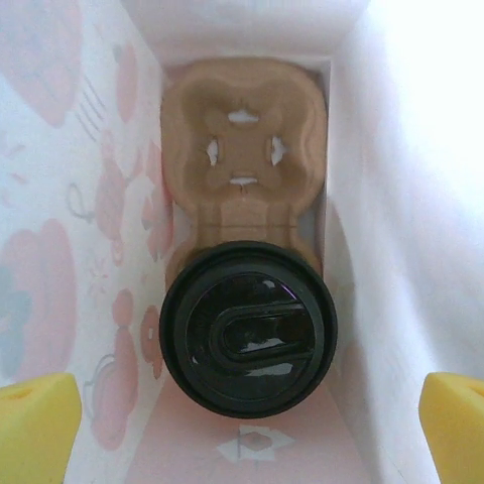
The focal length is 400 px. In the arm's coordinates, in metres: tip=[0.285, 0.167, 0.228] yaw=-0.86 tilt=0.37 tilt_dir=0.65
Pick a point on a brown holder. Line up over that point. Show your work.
Brown holder: pixel (260, 211)
Where the gripper would land: (244, 302)
Gap right in the image ≈ 0.013 m
Gap up in the image ≈ 0.041 m
Image right, in the arm's axes = (cos(yaw), sin(yaw)) = (cos(-0.86), sin(-0.86)) = (0.652, -0.758)
Image up, in the arm's axes = (-sin(yaw), cos(yaw)) = (0.758, 0.652)
Move = gap right * image right + gap up * image up = 0.013 * (0.652, -0.758) + 0.041 * (0.758, 0.652) = (0.040, 0.017) m
Goal = tip + move = (0.285, 0.167) + (0.040, 0.017) = (0.325, 0.184) m
Length of the move = sqrt(0.040^2 + 0.017^2) = 0.043 m
Already lined up (within 0.02 m)? 0.043 >= 0.02, so no
